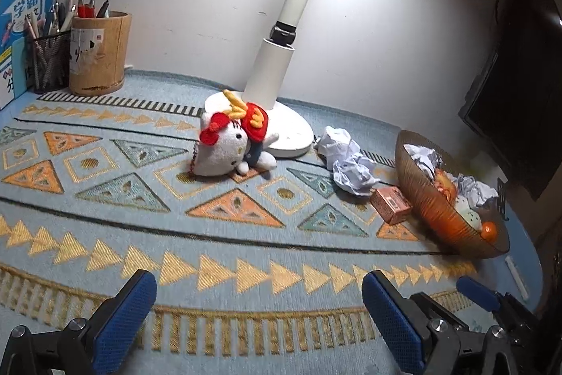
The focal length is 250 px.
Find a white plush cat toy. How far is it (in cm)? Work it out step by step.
Position in the image: (234, 138)
Edge pixels: (233, 169), (237, 98)
Apparent size = √((237 − 233)² + (169 − 98)²) = 71 px
Actual size ≈ 6.7 cm
Depth = focal length × actual size ÷ apparent size = 250 × 6.7 ÷ 71 = 23.6 cm
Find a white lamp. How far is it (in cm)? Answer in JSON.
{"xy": [272, 60], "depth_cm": 29.4}
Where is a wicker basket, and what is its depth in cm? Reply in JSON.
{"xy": [430, 205], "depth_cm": 24.4}
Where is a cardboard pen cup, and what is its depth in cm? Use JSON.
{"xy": [98, 39], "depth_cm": 22.5}
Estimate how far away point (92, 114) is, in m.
0.251
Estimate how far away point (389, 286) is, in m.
0.089
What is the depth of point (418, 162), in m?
0.283
